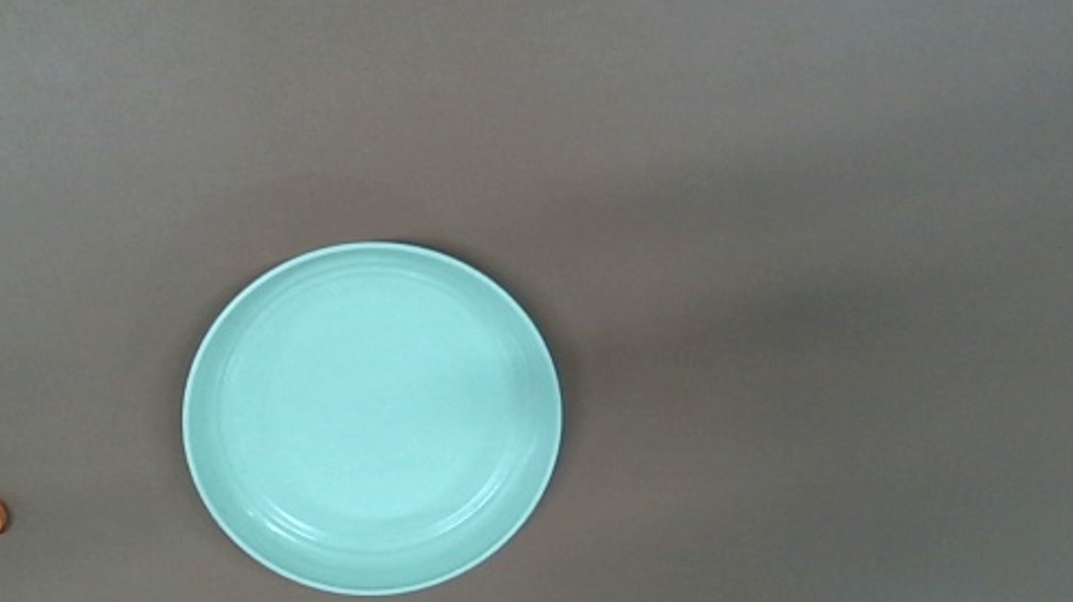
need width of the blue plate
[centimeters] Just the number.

19.9

